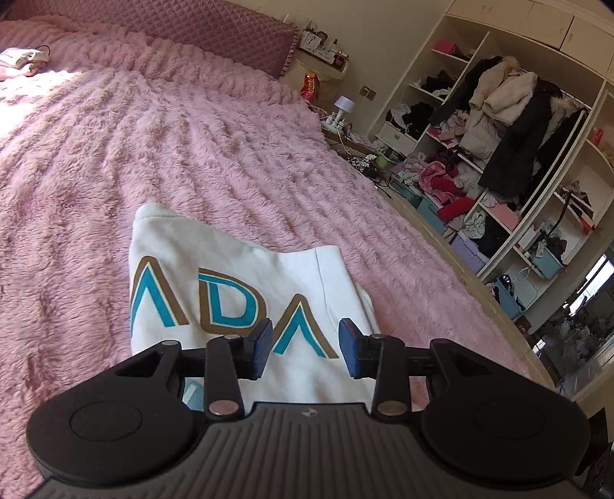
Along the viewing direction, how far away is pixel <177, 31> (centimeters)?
114.7 cm
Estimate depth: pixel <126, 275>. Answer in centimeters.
25.2 cm
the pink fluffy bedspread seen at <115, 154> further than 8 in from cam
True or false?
True
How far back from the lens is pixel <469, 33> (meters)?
1.765 m
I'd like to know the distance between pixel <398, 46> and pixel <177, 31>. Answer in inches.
73.8 in
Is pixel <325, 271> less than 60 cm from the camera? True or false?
True
